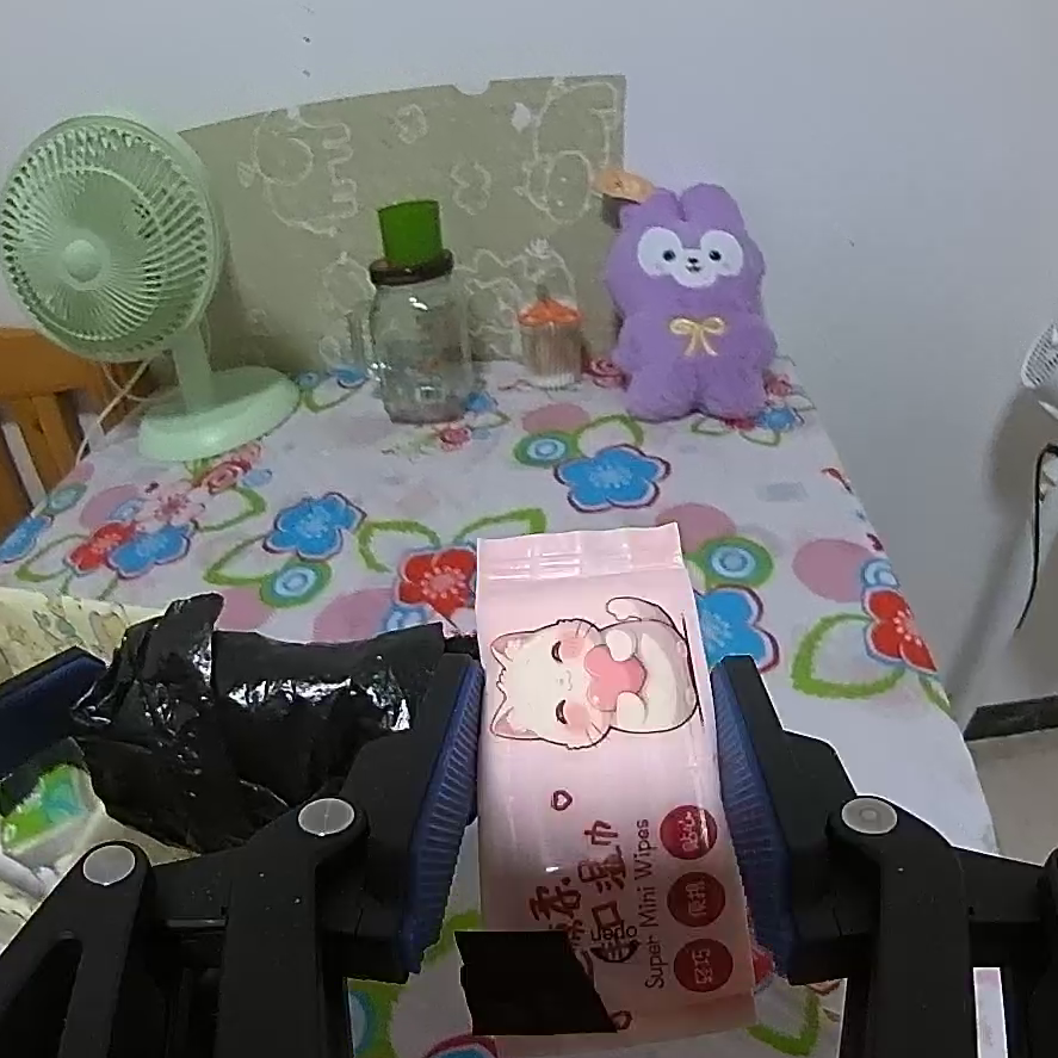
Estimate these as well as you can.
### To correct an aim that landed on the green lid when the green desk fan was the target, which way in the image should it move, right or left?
left

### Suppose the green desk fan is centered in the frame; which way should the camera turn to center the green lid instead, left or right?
right

